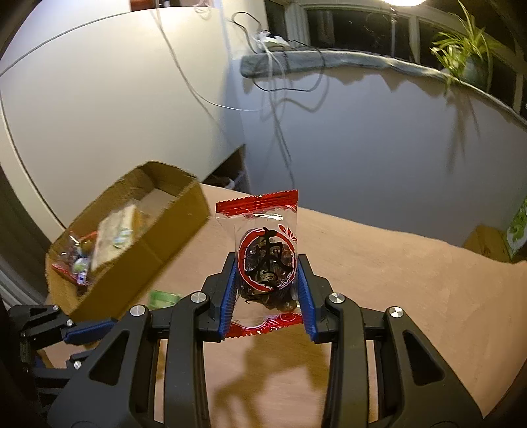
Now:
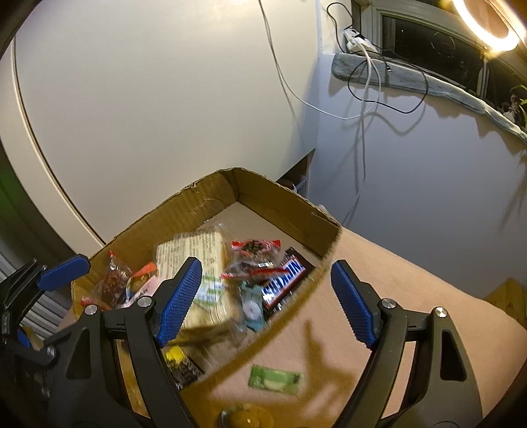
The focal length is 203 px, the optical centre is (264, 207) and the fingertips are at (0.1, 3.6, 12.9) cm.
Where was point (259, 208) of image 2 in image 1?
[173, 191]
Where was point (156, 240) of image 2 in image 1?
[100, 220]
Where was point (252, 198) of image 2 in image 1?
[166, 183]
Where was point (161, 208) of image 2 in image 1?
[101, 197]
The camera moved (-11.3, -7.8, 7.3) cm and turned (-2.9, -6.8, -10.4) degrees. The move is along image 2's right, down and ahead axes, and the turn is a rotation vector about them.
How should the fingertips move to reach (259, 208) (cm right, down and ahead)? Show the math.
In image 1: (173, 191)
Lens distortion: too large to triangulate
Depth ~ 26.4 cm
Right of the camera = (x - centre x) * depth / focal length = (259 - 264) * 26.4 / 203 = -0.7 cm
Down from the camera = (y - centre y) * depth / focal length = (208 - 207) * 26.4 / 203 = 0.1 cm
From the fingertips = (right, down, depth) - fingertips = (-0.7, 0.1, 26.4) - (0.1, 3.6, 12.9) = (-0.8, -3.5, 13.5) cm
Would the fingertips close on that exact spot? no
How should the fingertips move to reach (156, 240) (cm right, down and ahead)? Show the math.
In image 1: (100, 220)
Lens distortion: too large to triangulate
Depth ~ 21.7 cm
Right of the camera ~ -13.1 cm
Down from the camera ~ 4.0 cm
From the fingertips = (right, down, depth) - fingertips = (-13.1, 4.0, 21.7) - (0.1, 3.6, 12.9) = (-13.2, 0.4, 8.8) cm
Would the fingertips close on that exact spot? no
